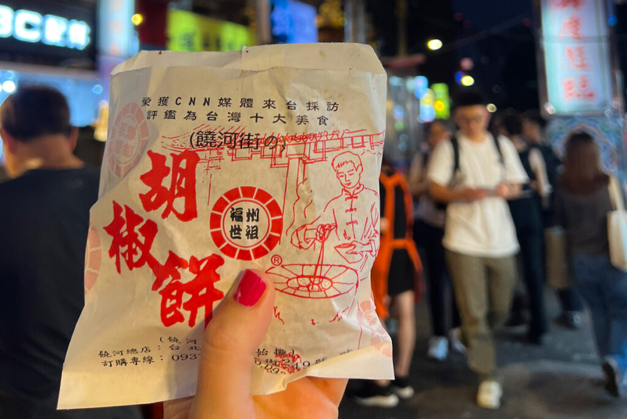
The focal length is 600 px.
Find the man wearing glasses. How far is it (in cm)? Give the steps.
Pixel: (479, 231)
Endpoints: (469, 90), (487, 407)
Span in pixels = √((487 − 469)² + (407 − 90)²) = 318 px
True span ≈ 169.5 cm
Distance from the camera = focal length × true span / span in pixels = 600 × 169.5 / 318 = 319.8 cm
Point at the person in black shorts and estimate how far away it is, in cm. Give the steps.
Pixel: (395, 285)
Endpoints: (391, 166), (391, 406)
Span in pixels = 406 − 166 = 240 px
True span ≈ 132.7 cm
Distance from the camera = focal length × true span / span in pixels = 600 × 132.7 / 240 = 331.8 cm
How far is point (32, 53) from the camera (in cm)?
395.0
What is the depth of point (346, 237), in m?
1.476
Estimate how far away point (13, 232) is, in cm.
188.0
